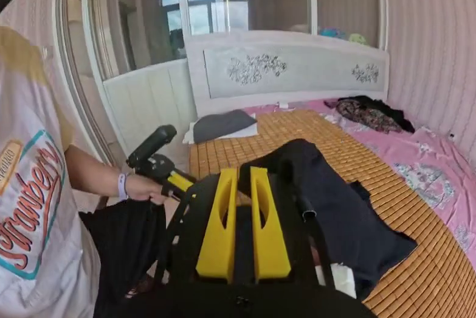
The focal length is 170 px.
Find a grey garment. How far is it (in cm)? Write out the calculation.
Position in the image: (210, 127)
Edge pixels: (193, 132), (249, 115)
Size in the image = sqrt((249 - 193)^2 + (132 - 115)^2) = 59 px
Real size: about 33.3 cm
Distance = focal length * real size / size in the image = 170 * 33.3 / 59 = 95.9 cm
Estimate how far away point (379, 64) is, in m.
1.17
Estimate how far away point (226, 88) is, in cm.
112.1
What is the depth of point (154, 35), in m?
0.94
